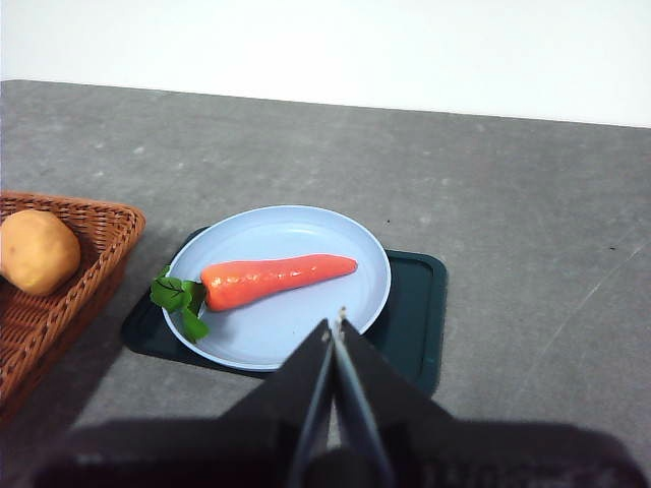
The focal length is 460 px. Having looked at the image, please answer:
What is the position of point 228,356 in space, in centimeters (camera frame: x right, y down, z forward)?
(-8.3, 9.0, 36.3)

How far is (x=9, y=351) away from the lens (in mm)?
381

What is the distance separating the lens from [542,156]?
1.969ft

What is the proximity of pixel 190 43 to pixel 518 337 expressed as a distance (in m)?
0.659

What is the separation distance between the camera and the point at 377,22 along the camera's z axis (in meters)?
0.652

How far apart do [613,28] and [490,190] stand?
0.898 ft

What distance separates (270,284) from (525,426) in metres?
0.348

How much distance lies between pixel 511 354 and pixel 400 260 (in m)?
0.133

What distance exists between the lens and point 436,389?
35.0 cm

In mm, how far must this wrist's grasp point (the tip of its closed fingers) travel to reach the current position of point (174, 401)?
273

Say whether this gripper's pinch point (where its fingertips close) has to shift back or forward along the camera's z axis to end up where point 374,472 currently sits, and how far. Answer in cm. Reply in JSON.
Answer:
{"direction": "back", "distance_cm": 4.6}

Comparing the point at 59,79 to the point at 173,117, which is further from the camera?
the point at 59,79

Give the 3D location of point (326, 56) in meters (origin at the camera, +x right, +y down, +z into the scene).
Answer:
(-0.012, -0.284, 0.701)

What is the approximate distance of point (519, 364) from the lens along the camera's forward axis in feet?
1.193

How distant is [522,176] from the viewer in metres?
0.566

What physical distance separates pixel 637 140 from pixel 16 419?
75.4 centimetres

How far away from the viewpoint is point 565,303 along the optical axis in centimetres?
40.9

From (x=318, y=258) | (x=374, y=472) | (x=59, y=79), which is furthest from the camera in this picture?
(x=59, y=79)

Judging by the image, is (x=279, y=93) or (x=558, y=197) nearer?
(x=558, y=197)

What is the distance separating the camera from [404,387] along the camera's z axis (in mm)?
90

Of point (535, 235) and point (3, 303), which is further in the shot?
point (535, 235)

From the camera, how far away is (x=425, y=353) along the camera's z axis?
366 mm

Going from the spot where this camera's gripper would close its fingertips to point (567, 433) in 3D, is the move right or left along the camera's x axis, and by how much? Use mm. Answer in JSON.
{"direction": "right", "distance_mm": 28}

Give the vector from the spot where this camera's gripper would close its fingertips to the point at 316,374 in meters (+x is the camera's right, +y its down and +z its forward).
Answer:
(-0.004, -0.002, -0.028)

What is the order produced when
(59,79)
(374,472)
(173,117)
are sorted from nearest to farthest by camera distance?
(374,472), (173,117), (59,79)

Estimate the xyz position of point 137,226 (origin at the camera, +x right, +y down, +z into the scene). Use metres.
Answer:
(-0.176, -0.015, 0.414)

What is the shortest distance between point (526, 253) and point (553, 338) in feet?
0.344
